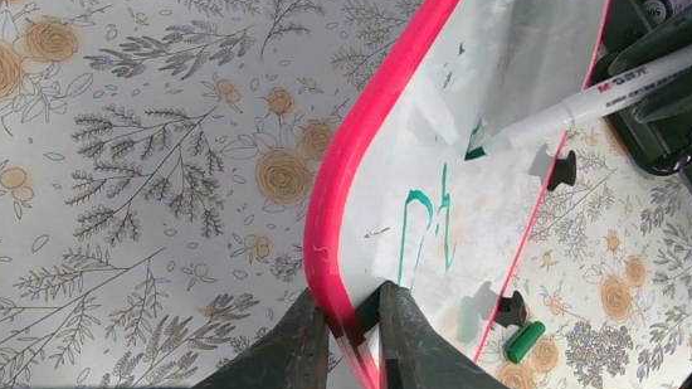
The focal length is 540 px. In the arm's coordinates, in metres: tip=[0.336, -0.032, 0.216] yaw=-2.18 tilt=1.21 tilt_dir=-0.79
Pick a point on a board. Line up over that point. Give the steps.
Board: pixel (418, 218)
Where the gripper would land: (216, 350)
Offset right in the image ≈ 0.016 m
Offset up in the image ≈ 0.023 m
Image right, in the arm's axes = (cos(yaw), sin(yaw)) = (cos(-2.18), sin(-2.18)) = (-0.572, -0.820)
Image up, in the arm's axes = (-sin(yaw), cos(yaw)) = (0.820, -0.572)
Move = offset right × image right + offset up × image up = 0.016 × (-0.572, -0.820) + 0.023 × (0.820, -0.572) = (0.010, -0.026) m
Target = tip + move = (0.336, -0.032) + (0.010, -0.026) = (0.346, -0.058) m
Distance to move = √(0.010² + (-0.026)²) = 0.028 m
Already lined up (within 0.02 m)? 0.028 ≥ 0.02, so no
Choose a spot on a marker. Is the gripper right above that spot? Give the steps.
Marker: pixel (622, 92)
Where the gripper would land: (216, 350)
Offset right in the image ≈ 0.072 m
Offset up in the image ≈ 0.064 m
Image right, in the arm's axes = (cos(yaw), sin(yaw)) = (cos(-2.18), sin(-2.18)) = (-0.572, -0.820)
Image up, in the arm's axes = (-sin(yaw), cos(yaw)) = (0.820, -0.572)
Move = offset right × image right + offset up × image up = 0.072 × (-0.572, -0.820) + 0.064 × (0.820, -0.572) = (0.011, -0.096) m
Target = tip + move = (0.336, -0.032) + (0.011, -0.096) = (0.347, -0.128) m
Distance to move = √(0.011² + (-0.096)²) = 0.097 m
Lined up (within 0.02 m)? 0.097 ≥ 0.02, so no
